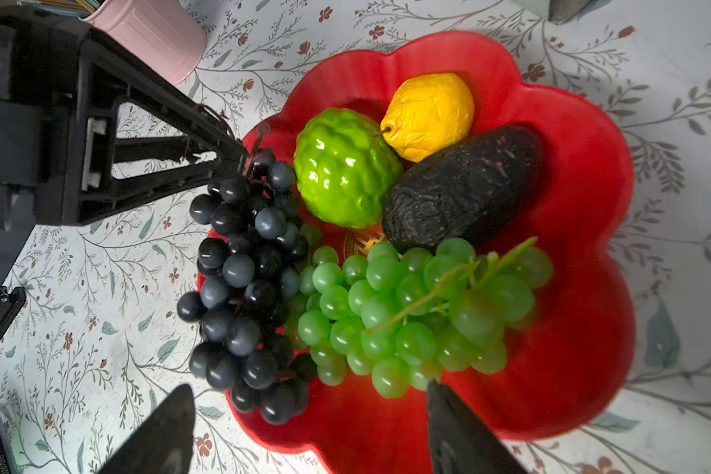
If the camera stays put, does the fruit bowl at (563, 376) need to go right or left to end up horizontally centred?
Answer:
Left
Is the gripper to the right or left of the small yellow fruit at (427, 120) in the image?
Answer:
Left
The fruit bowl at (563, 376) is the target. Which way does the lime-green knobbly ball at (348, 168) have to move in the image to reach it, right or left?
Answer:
Right
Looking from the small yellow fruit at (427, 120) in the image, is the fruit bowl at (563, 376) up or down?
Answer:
Down
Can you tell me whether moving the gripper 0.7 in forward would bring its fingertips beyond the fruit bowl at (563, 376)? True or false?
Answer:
False
